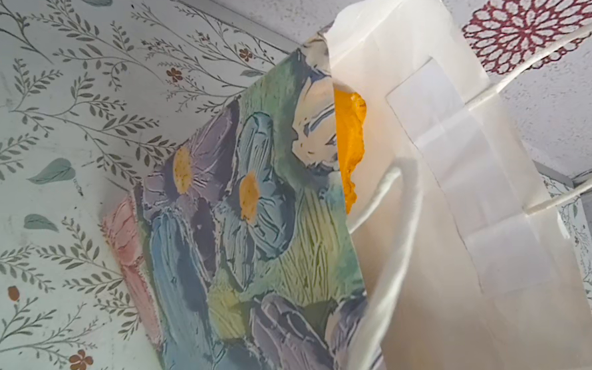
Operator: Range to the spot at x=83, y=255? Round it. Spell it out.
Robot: Thirty-five centimetres.
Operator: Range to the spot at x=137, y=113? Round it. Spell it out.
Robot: Forty-one centimetres.
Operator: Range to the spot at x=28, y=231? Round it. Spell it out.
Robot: Thirty-four centimetres.
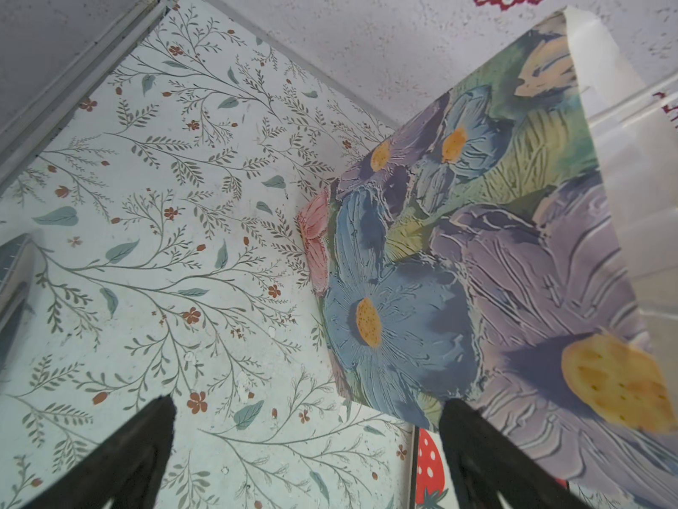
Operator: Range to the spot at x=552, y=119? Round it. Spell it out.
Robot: Thirteen centimetres.
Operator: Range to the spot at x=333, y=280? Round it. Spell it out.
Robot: Twenty-nine centimetres.
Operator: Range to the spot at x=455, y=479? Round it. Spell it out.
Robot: Nine centimetres.
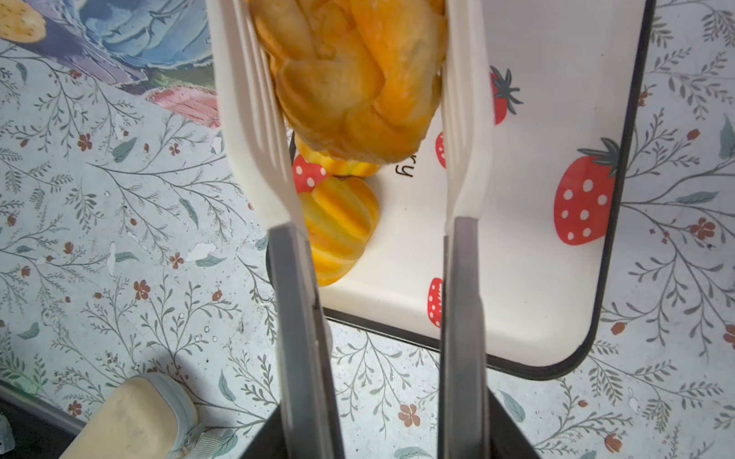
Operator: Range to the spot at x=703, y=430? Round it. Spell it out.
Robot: Twenty-one centimetres.
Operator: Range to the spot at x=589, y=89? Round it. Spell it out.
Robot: Twenty-three centimetres.
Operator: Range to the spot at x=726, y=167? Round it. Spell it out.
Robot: Twenty-one centimetres.
